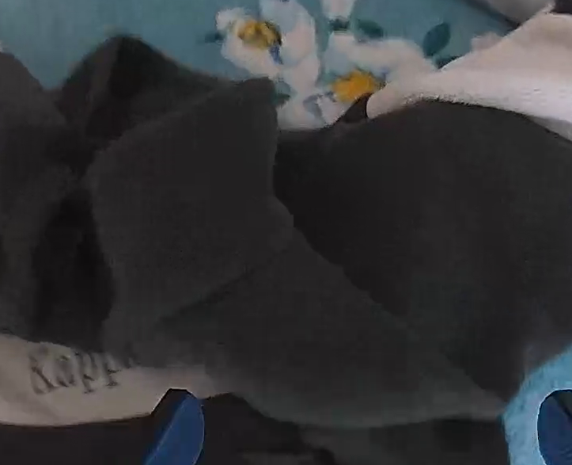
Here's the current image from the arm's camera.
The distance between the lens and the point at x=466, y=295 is 0.156 m.
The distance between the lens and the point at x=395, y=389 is 0.130 m.
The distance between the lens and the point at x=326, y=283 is 0.139 m.
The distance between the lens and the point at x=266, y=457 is 0.161 m.
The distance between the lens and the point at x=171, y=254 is 0.136 m.
